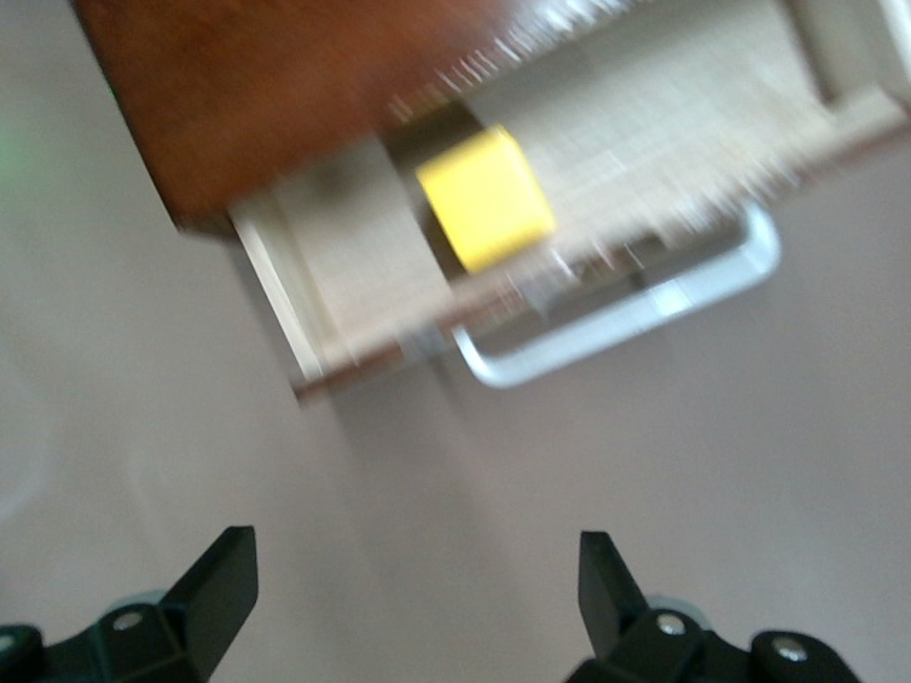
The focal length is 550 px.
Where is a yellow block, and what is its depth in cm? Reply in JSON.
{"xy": [481, 191], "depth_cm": 27.8}
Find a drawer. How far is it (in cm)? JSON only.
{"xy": [672, 117], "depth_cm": 30.6}
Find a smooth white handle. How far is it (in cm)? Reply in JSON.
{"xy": [729, 273], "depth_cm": 25.8}
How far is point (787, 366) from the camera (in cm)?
42.4
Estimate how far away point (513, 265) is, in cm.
27.1
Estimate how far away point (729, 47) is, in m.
0.30
